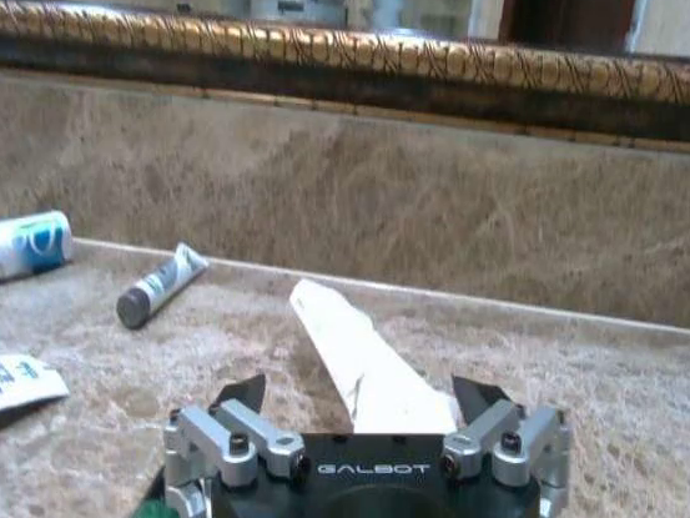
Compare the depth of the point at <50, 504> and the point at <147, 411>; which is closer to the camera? The point at <50, 504>.
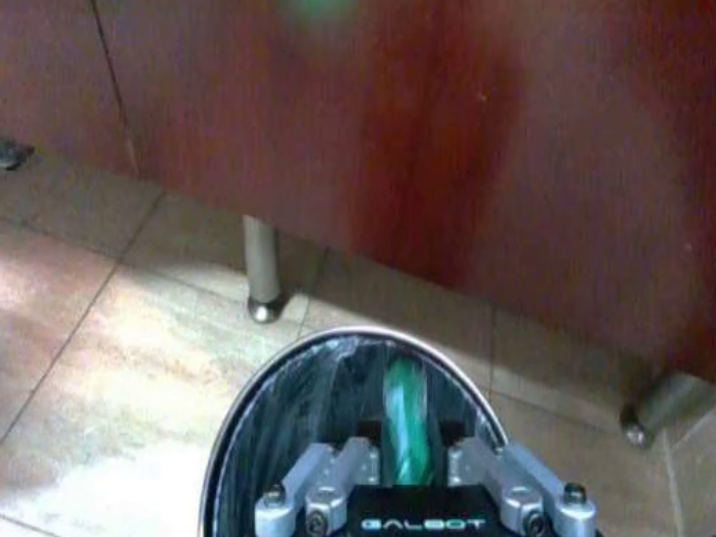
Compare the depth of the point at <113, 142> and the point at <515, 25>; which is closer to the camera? The point at <515, 25>.
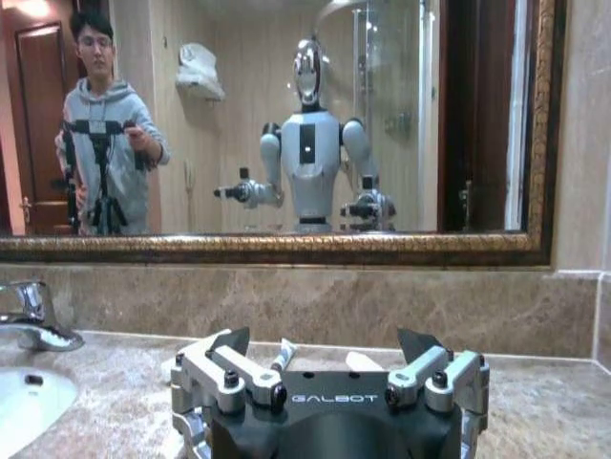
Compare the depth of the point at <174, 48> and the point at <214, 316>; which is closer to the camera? The point at <214, 316>.
